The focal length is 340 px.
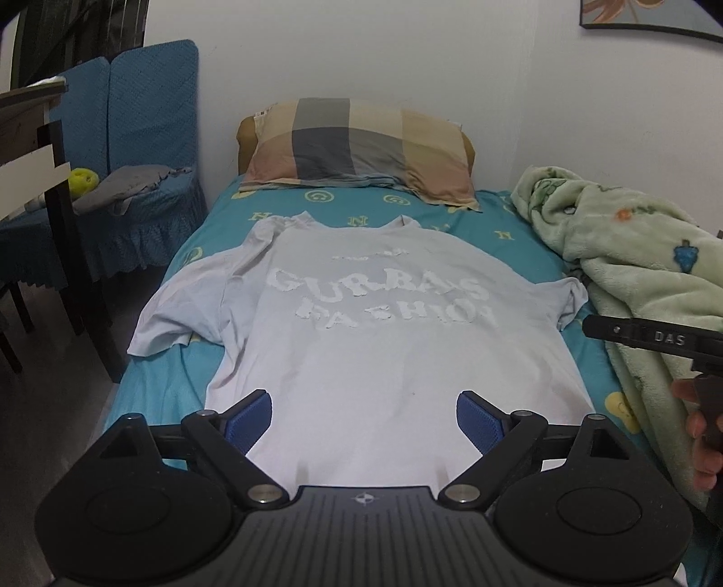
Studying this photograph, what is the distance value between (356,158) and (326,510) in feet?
3.242

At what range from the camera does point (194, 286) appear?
0.412 meters

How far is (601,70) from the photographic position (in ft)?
2.235

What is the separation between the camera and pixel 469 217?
83.2cm

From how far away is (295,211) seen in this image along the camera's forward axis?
0.721 meters

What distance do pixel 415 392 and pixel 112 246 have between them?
3.205 ft

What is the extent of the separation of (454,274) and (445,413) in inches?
10.74

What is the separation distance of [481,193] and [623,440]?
3.804 ft

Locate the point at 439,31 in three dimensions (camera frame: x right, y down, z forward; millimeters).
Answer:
(270, -1033, 904)

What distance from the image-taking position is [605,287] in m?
0.480

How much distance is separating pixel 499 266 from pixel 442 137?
656 millimetres

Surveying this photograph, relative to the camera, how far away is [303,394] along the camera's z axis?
29.9 cm

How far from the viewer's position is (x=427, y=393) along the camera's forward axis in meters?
0.316

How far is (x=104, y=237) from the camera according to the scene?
0.759m

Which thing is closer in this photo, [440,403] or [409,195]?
[440,403]

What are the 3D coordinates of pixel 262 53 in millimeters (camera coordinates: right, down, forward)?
(-371, -927, 904)

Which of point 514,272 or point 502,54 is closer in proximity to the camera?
point 514,272

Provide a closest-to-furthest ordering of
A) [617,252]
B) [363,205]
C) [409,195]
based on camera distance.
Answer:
[617,252] < [363,205] < [409,195]

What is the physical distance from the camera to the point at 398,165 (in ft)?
3.098

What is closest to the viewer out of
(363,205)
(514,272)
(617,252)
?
(617,252)

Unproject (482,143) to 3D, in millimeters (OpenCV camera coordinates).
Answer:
(458, -666, 1162)

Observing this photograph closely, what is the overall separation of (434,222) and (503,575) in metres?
0.772

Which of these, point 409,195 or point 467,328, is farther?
point 409,195
